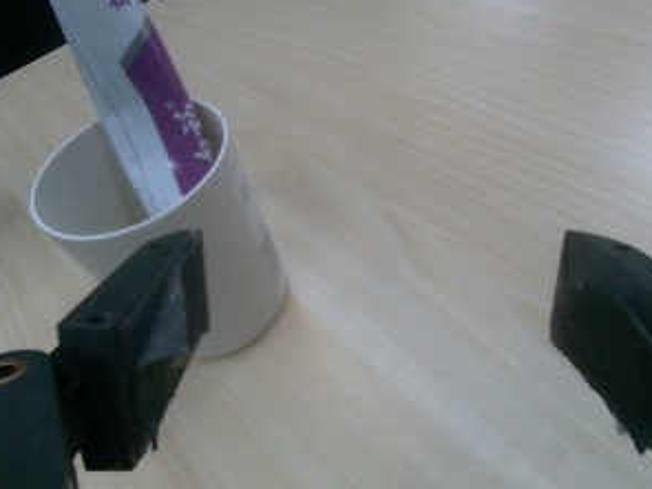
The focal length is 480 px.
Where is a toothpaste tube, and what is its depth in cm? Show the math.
Location: (138, 96)
Edges: (89, 88), (167, 52)
Span in the image = √((167 − 89)² + (88 − 52)²) = 86 px
True span ≈ 3.1 cm
Depth = focal length × true span ÷ span in the image = 480 × 3.1 ÷ 86 = 17.3 cm
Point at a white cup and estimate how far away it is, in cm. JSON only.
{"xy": [87, 209], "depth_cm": 19.7}
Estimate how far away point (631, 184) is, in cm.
24.8
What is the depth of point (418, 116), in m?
0.316
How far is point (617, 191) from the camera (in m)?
0.247
